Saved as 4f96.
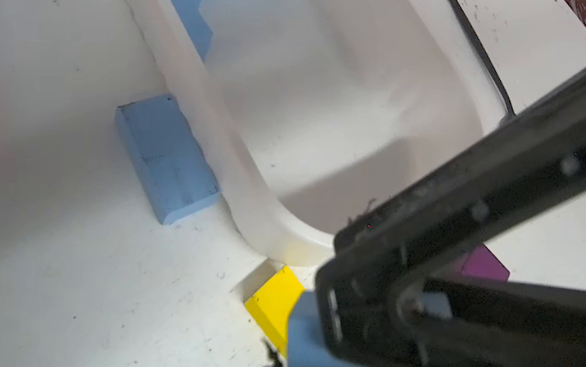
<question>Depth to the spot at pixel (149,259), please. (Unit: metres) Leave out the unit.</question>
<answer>0.249</answer>
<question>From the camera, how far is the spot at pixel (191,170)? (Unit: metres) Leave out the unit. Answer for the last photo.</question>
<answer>0.258</answer>
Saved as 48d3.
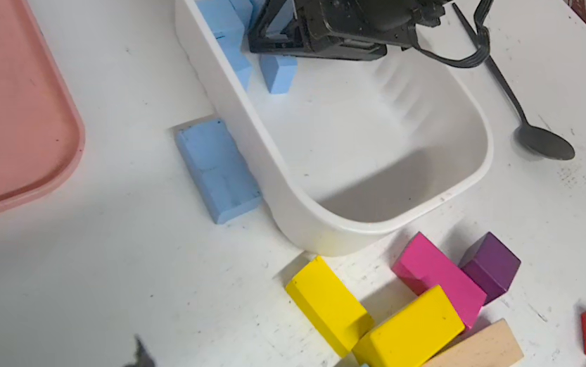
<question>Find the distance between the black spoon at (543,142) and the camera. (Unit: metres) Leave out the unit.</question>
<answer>0.402</answer>
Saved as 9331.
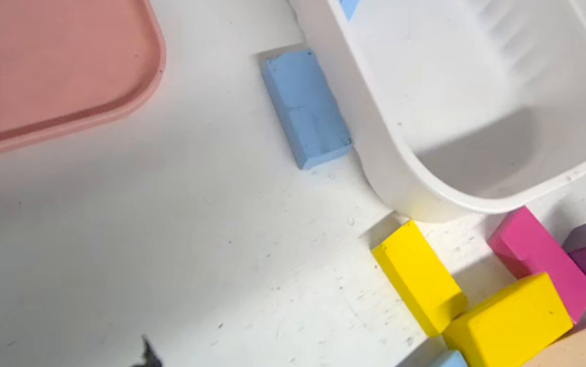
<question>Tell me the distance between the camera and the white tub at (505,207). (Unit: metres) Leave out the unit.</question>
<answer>0.204</answer>
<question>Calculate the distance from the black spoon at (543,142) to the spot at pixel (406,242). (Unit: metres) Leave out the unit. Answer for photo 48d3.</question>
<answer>0.178</answer>
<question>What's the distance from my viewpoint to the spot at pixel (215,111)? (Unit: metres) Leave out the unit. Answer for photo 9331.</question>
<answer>0.262</answer>
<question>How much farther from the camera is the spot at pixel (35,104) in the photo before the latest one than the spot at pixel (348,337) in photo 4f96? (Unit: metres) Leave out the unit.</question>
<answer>0.226</answer>
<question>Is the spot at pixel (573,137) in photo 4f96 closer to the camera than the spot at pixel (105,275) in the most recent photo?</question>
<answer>yes</answer>
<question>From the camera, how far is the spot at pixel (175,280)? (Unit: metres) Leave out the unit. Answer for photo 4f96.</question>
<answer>0.249</answer>
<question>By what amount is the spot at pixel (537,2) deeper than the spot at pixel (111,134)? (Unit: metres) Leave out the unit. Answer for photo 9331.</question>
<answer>0.043</answer>
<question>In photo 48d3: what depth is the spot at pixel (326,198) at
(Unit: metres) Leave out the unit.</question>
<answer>0.334</answer>
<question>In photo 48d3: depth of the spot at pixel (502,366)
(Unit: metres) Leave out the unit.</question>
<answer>0.293</answer>
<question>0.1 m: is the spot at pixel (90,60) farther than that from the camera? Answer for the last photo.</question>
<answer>yes</answer>
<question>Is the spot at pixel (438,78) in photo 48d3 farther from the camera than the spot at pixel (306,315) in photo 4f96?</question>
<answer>yes</answer>
